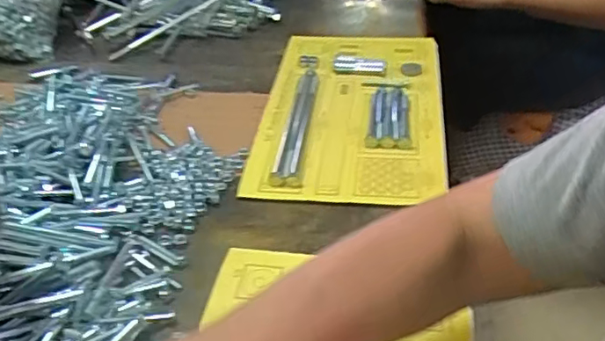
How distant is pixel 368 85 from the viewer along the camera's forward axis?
740 millimetres

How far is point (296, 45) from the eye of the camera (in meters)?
0.806

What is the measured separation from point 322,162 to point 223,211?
12.0 cm

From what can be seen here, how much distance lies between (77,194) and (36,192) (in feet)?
0.123

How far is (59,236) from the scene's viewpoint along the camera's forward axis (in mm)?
515

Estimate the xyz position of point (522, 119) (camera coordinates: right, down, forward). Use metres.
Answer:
(0.415, -0.095, 1.070)

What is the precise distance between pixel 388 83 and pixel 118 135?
344 mm

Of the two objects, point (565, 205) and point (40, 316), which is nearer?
point (565, 205)

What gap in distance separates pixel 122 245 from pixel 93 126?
15.9 centimetres

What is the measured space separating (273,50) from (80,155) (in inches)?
13.71

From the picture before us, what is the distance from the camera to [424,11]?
913 millimetres

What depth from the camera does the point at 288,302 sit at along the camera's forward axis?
0.319m

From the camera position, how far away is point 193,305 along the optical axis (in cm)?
48.7

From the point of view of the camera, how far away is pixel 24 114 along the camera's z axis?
25.76 inches

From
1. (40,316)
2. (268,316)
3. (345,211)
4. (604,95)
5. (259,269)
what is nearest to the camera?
(268,316)

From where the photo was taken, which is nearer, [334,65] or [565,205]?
[565,205]

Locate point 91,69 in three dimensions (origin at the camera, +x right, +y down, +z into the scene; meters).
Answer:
(-0.271, -0.130, 0.731)

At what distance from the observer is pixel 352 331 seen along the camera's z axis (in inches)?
12.84

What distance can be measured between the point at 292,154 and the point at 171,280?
19.2 centimetres

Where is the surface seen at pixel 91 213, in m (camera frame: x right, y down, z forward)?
(-0.203, 0.041, 0.548)

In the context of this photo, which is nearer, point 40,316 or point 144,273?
point 40,316

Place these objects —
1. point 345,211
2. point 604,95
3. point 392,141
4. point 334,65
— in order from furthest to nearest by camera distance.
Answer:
point 604,95
point 334,65
point 392,141
point 345,211

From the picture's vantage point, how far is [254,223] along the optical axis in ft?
1.833
